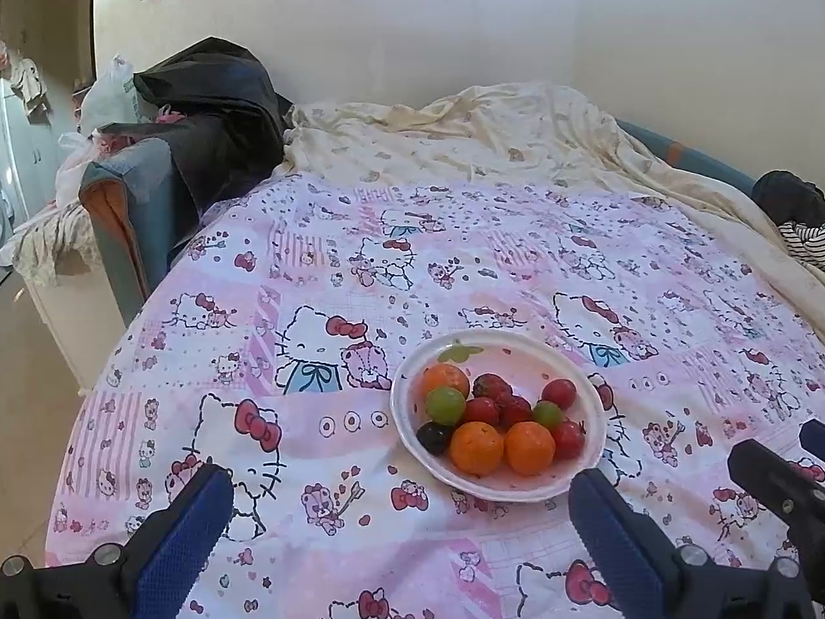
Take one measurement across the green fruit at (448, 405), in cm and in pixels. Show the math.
Physical size ≈ 3.2 cm
Edge pixels: (425, 405), (465, 405)
Size in the image = 465 − 425 = 40 px
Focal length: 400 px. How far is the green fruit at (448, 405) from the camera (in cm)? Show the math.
Distance = focal length × physical size ÷ size in the image = 400 × 3.2 ÷ 40 = 32.0 cm
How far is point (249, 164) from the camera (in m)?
0.966
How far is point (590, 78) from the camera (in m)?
1.269
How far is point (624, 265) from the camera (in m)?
0.572
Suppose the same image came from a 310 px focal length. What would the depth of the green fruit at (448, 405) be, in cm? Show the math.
Distance = focal length × physical size ÷ size in the image = 310 × 3.2 ÷ 40 = 24.8 cm
